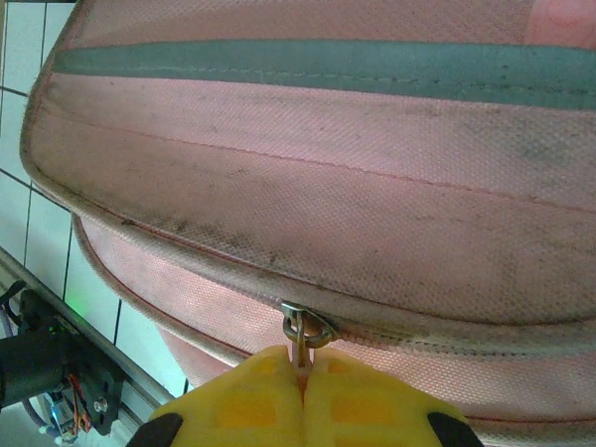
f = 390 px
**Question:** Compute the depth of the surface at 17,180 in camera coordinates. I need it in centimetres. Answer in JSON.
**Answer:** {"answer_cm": 46.4}

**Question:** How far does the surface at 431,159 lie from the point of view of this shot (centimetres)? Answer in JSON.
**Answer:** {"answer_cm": 8.9}

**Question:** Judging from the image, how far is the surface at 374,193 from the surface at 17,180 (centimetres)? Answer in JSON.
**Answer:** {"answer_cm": 51.6}

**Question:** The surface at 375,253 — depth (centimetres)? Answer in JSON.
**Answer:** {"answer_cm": 8.5}

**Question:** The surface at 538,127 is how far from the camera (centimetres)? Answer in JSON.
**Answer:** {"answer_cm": 7.7}

